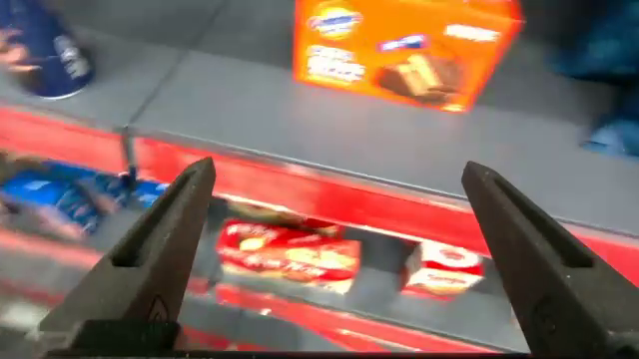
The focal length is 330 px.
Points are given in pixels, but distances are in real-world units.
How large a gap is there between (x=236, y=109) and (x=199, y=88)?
0.164 feet

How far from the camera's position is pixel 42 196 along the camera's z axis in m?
0.562

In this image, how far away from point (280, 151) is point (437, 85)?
0.542ft

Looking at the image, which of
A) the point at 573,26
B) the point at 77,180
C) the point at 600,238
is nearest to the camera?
the point at 600,238

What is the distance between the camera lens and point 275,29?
40.0cm

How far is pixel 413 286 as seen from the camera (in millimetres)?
607

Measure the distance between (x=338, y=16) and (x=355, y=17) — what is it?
0.015 m

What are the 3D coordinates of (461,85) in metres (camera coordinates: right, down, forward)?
(0.136, -0.089, 0.308)

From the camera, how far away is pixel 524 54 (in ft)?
1.363

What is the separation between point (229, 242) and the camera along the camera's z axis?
1.787 ft

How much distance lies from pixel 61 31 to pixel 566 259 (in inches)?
15.09

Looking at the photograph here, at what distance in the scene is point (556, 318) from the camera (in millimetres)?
75

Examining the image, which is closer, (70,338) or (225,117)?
(70,338)

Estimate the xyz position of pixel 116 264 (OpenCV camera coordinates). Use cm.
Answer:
(-4.7, 2.0, 7.6)

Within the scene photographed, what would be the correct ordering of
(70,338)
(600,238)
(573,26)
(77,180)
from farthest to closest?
(77,180), (573,26), (600,238), (70,338)

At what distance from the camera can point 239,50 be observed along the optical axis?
1.219 feet

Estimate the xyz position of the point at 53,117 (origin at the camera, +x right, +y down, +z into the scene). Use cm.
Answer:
(-23.9, -5.6, 29.3)

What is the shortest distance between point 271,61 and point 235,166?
14.5 cm

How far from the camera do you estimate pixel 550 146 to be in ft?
1.049

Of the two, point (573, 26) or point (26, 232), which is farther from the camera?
point (26, 232)

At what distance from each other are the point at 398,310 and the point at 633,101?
0.471 meters

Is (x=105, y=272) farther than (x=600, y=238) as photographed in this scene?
No

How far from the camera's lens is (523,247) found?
0.287ft
